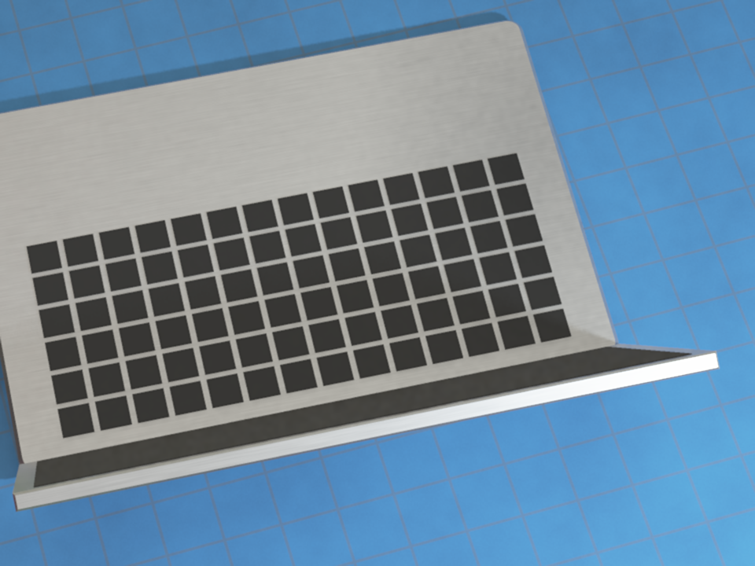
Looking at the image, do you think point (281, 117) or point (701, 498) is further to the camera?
point (281, 117)

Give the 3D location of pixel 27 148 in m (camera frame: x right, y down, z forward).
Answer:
(-0.186, -0.071, 1.328)

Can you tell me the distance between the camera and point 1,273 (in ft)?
4.240

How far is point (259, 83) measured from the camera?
1.350 metres

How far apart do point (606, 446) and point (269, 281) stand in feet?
0.632

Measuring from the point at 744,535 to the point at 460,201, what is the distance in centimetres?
23.0

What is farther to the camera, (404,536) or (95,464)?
(404,536)

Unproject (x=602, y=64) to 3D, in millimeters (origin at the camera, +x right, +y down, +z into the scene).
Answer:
(123, -120, 1375)

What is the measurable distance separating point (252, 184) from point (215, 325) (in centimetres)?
8.6

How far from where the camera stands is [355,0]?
1.390 meters

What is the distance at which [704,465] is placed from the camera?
1.265m

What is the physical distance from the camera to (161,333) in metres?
1.278

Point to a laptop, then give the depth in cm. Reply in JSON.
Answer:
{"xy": [294, 264], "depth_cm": 129.8}

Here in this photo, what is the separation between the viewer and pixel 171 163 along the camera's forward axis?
1325mm

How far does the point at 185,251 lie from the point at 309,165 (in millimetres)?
83

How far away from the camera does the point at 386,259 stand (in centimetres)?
130.1

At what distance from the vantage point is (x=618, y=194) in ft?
4.385
